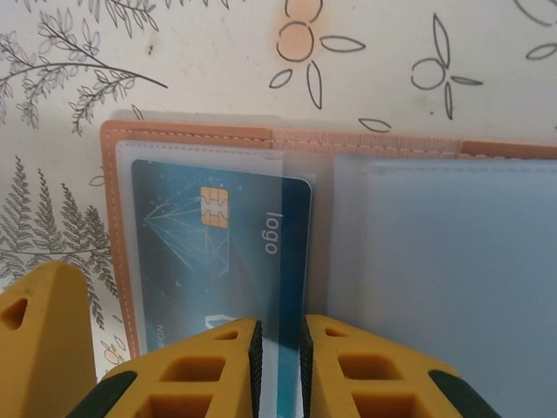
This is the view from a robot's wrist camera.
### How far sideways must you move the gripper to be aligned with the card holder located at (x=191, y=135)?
It comes to 26 millimeters left.

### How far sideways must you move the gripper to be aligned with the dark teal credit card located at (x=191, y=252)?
It comes to 27 millimeters left.

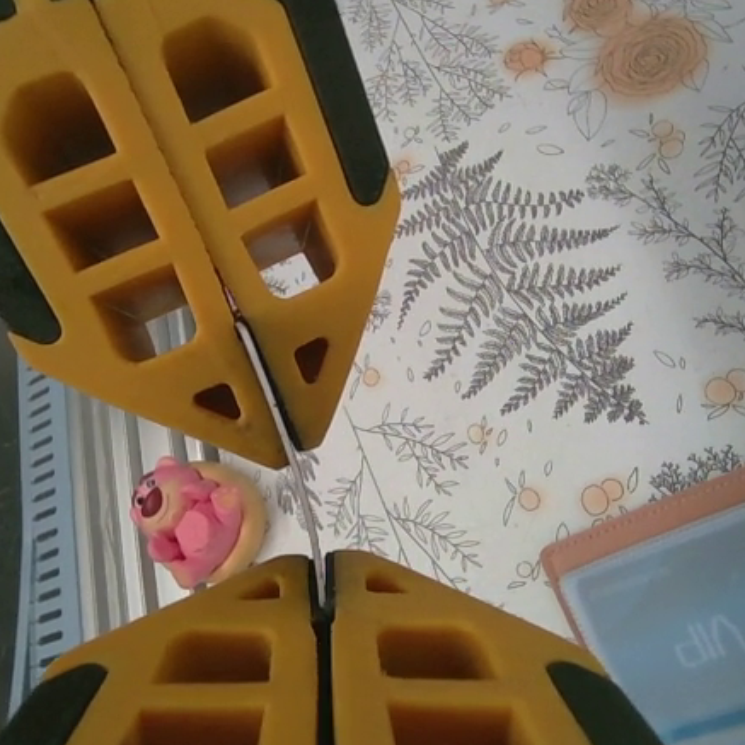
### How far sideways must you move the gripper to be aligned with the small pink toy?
It comes to 58 millimeters left.

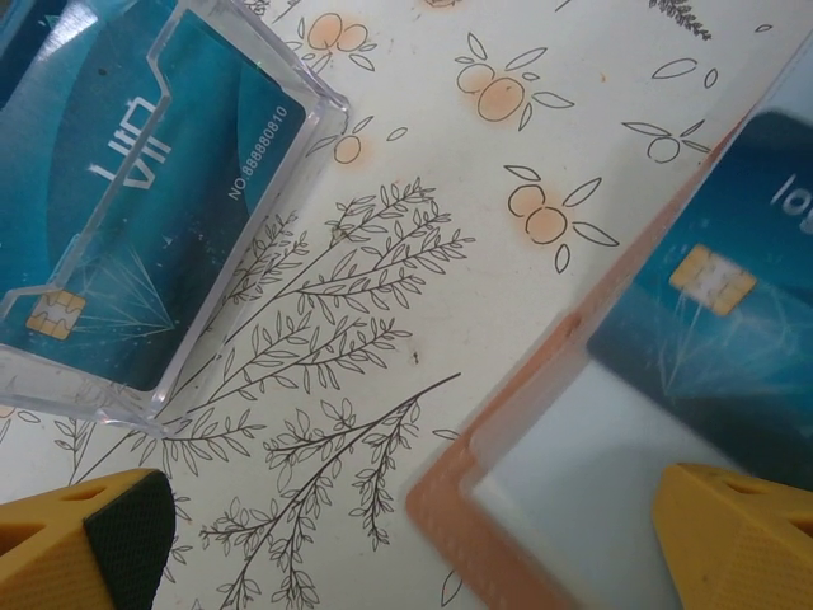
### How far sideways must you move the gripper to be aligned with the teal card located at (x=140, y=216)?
It comes to 65 millimeters left.

